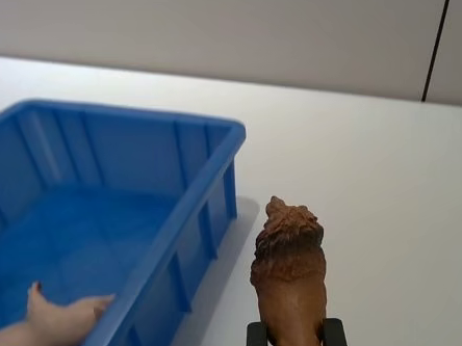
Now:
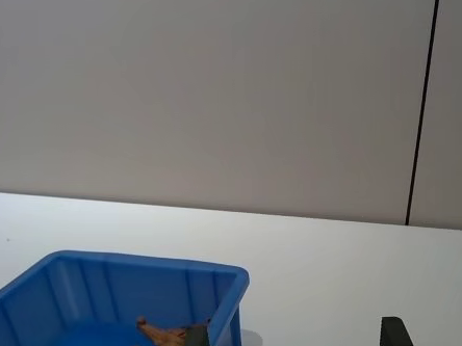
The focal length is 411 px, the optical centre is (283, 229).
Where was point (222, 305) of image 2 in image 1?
[214, 156]
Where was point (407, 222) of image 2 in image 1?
[423, 98]
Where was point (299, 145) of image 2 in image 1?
[306, 2]
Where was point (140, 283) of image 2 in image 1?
[124, 138]
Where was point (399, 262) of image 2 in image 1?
[410, 137]
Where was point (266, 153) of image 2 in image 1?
[269, 11]
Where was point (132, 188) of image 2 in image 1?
[118, 53]
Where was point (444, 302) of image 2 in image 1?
[457, 178]
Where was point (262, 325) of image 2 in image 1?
[260, 193]
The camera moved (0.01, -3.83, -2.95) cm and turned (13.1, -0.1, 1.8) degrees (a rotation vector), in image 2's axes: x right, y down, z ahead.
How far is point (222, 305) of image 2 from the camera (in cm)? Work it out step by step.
Match in image 1: (214, 156)
Lens distortion: small
Corrected for the turn = (214, 156) rotated by (-13.1, 0.1, -1.8) degrees = (215, 253)
Parallax in y = 253 − 305 = -52 px
Pixels from centre = 253 − 229 = 24 px
Depth = (focal length × move down − pixels from centre × move ahead) / parallax = (411 × (-3.83) − 24 × (-2.95)) / (-52) = (-1574.13 − (-70.8)) / (-52) = -1503.33 / (-52) = 28.9 cm
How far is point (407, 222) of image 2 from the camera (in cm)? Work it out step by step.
Match in image 1: (423, 98)
Lens distortion: small
Corrected for the turn = (423, 98) rotated by (-13.1, 0.1, -1.8) degrees = (415, 192)
Parallax in y = 192 − 222 = -30 px
Pixels from centre = 192 − 229 = -37 px
Depth = (focal length × move down − pixels from centre × move ahead) / parallax = (411 × (-3.83) − (-37) × (-2.95)) / (-30) = (-1574.13 − 109.15) / (-30) = -1683.28 / (-30) = 56.1 cm
